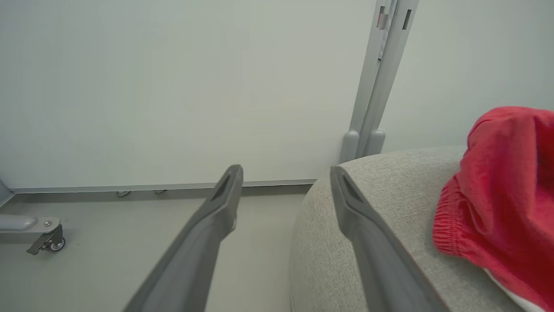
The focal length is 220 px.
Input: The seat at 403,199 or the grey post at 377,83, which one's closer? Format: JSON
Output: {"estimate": "seat"}
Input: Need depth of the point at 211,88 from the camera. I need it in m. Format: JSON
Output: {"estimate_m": 0.467}
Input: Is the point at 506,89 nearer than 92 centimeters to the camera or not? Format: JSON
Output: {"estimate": true}
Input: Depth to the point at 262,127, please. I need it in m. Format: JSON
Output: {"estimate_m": 0.528}
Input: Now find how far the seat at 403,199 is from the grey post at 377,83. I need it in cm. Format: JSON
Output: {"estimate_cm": 36.0}
